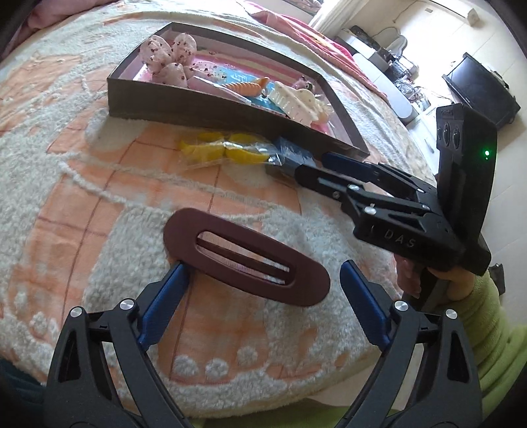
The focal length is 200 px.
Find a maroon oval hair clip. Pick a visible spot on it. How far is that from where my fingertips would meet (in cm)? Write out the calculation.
Where the fingertips would meet: at (262, 263), depth ~ 13.1 cm
Maroon oval hair clip: at (277, 272), depth ~ 11.1 cm
Forward = object depth - fingertip depth = 11.1 - 13.1 = -2.0 cm
Right of the fingertips ~ 0.8 cm
Down from the fingertips ~ 0.1 cm
Straight-line distance = sqrt(forward**2 + right**2 + down**2) = sqrt((-2.0)**2 + 0.8**2 + 0.1**2) = 2.2 cm
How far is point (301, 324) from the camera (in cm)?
12.7
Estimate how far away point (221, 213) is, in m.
0.135
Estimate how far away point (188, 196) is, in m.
0.129
